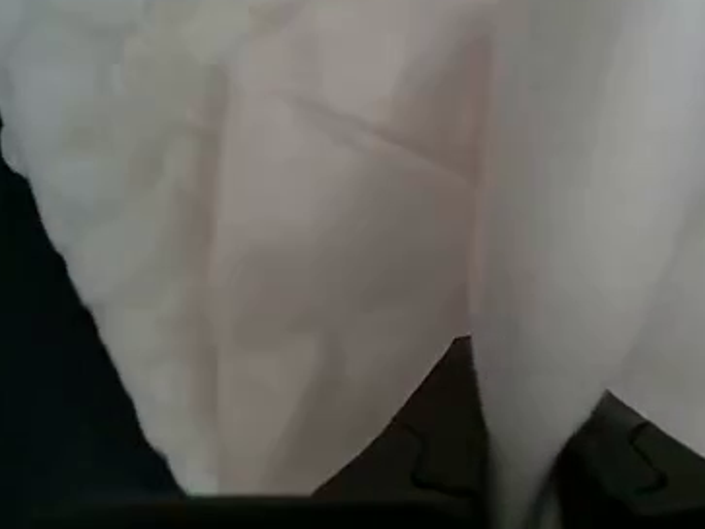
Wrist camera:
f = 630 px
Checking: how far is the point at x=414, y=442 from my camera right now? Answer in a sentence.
Looking through the camera, the point at x=414, y=442 is about 6.7 centimetres away.

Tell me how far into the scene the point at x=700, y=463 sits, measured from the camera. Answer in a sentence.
Measured from the camera, the point at x=700, y=463 is 6.0 centimetres away.

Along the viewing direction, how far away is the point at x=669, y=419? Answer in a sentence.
Seen from the camera, the point at x=669, y=419 lies at a depth of 14.6 centimetres.

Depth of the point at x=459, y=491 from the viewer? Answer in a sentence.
From where the picture was taken, the point at x=459, y=491 is about 5.8 centimetres away.

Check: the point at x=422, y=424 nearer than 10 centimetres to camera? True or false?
True.

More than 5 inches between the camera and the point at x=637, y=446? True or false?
False.

